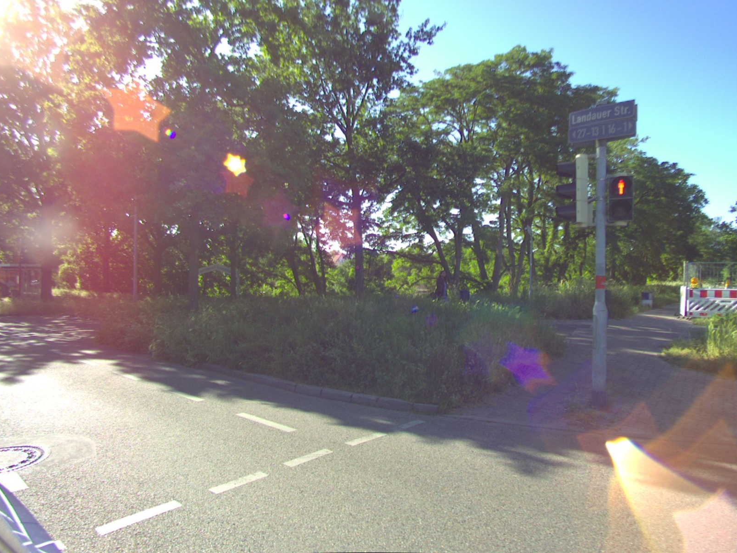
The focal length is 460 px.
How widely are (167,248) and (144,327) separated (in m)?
22.9

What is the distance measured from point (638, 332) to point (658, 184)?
2089 centimetres

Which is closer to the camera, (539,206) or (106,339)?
(106,339)

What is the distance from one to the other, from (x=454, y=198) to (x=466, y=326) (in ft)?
34.9

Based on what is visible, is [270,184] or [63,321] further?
[63,321]

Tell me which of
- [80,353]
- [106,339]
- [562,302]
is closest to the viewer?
[80,353]

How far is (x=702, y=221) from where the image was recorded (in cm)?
5969

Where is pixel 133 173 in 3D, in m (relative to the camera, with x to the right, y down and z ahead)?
(-6.04, -2.59, 11.88)

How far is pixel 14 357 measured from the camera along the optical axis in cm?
907

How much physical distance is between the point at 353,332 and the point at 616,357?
4.59 metres

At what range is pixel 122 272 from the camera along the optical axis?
39.5 meters

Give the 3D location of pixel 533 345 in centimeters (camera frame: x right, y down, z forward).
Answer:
(273, 111, 761)

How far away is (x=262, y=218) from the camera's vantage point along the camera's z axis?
434 inches

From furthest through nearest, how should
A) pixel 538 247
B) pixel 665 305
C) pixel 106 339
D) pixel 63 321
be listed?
pixel 538 247, pixel 665 305, pixel 63 321, pixel 106 339

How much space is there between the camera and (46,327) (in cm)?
1558

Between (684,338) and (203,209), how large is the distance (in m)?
11.3

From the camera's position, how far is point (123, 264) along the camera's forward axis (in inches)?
1620

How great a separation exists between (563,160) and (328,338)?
4.17 metres

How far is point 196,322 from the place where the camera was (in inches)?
434

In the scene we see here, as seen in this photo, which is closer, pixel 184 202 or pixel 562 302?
pixel 184 202

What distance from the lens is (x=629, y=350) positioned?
8390 millimetres

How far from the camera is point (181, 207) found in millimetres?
12116

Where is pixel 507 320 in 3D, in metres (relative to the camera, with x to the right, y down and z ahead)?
(2.46, 0.75, 8.09)
